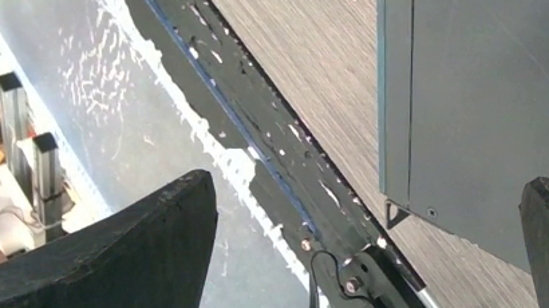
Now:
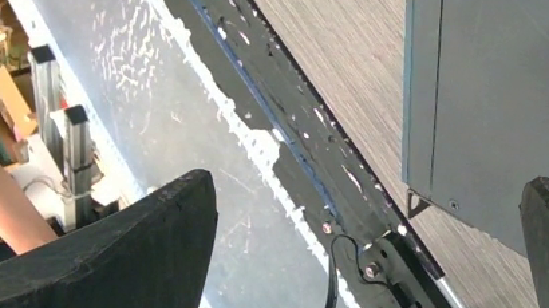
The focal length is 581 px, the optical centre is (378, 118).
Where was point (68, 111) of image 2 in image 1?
[37, 139]
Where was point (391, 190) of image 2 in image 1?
[369, 203]
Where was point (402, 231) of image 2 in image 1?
[381, 243]
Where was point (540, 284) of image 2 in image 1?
on the gripper
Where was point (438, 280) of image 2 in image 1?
[420, 292]
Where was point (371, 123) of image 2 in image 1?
[347, 137]
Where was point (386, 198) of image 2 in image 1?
[364, 211]
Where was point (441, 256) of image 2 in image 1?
[421, 267]
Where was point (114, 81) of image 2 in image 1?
[84, 106]
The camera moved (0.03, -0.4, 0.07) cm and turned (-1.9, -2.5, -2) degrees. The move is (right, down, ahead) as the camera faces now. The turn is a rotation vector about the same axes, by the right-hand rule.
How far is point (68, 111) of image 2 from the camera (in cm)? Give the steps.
In image 1: (37, 139)
Lens distortion: small
With the camera's turn undone = (37, 139) rotated by (1.9, 2.5, 2) degrees = (70, 108)
Parallax in y = 108 − 111 = -3 px, too small to triangulate
Estimated depth ≈ 85.1 cm
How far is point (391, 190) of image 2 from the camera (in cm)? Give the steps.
In image 1: (369, 203)
Lens distortion: small
With the camera's turn undone = (369, 203) rotated by (1.9, 2.5, 2) degrees = (392, 184)
Parallax in y = 184 − 190 = -6 px, too small to triangulate
Estimated depth ≈ 37.2 cm
